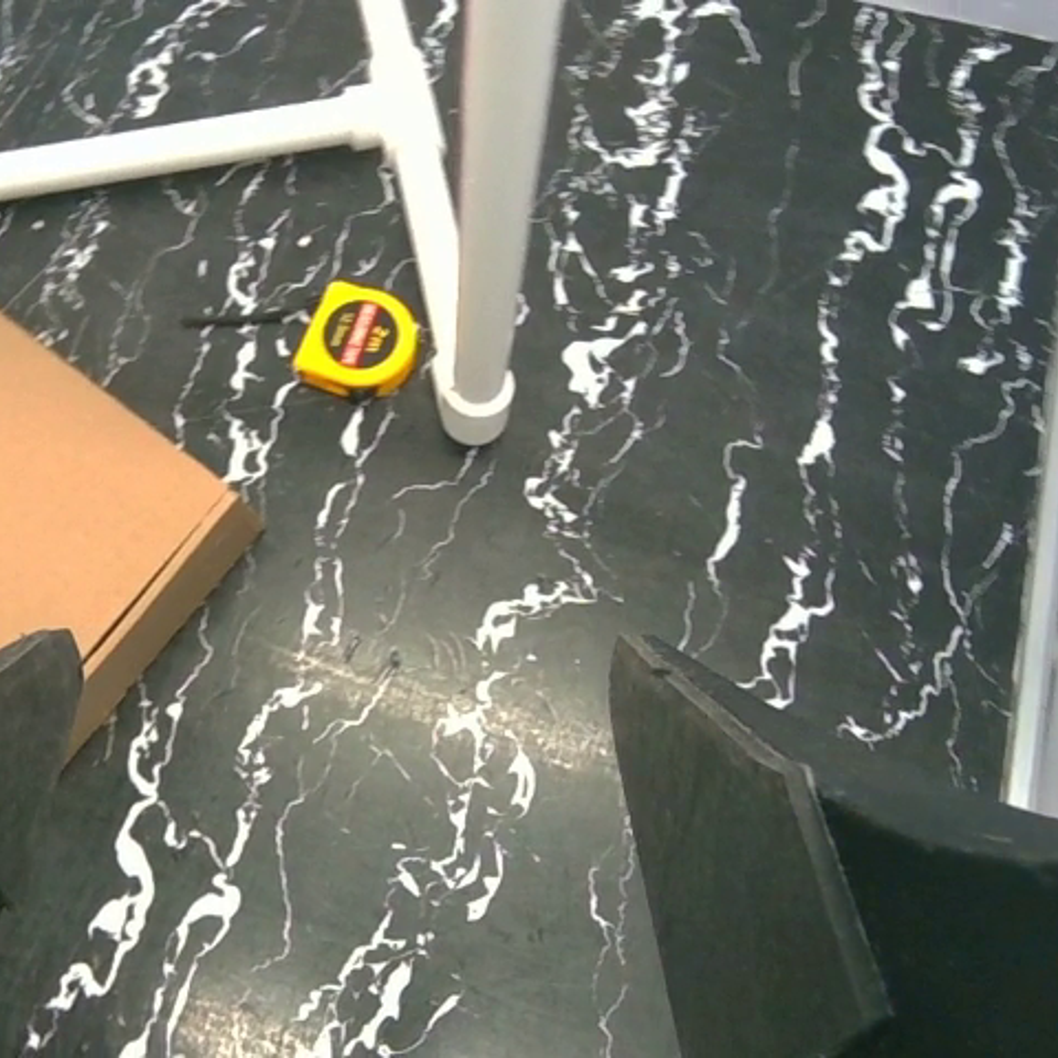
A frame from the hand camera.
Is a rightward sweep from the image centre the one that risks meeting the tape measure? no
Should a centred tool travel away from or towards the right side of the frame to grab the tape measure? away from
